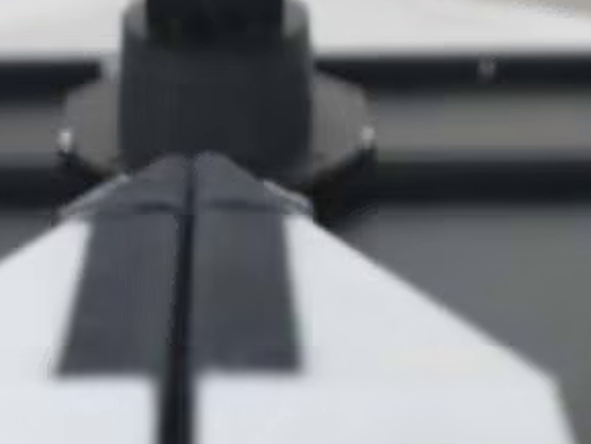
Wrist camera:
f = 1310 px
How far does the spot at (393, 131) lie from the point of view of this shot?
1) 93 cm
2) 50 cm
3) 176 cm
1) 93 cm
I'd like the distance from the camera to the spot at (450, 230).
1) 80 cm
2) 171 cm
1) 80 cm
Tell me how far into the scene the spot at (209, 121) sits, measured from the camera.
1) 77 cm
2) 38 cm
1) 77 cm
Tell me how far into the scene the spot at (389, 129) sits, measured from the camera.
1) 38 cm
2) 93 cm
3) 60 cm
2) 93 cm
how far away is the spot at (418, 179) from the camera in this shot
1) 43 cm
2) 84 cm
2) 84 cm
